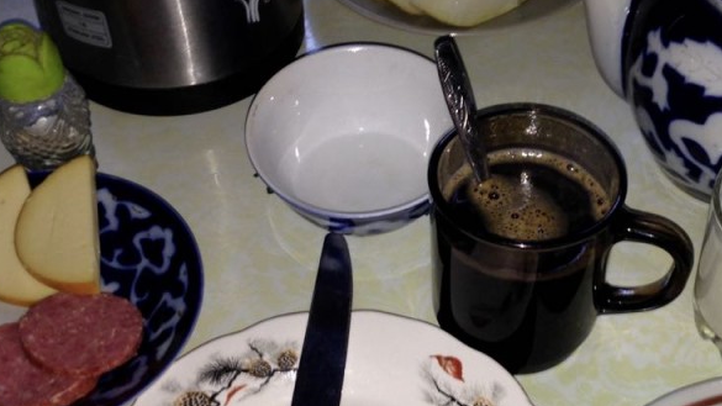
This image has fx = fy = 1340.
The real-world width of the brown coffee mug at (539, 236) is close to 10.7 cm.
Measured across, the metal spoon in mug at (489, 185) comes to 3.1 cm.
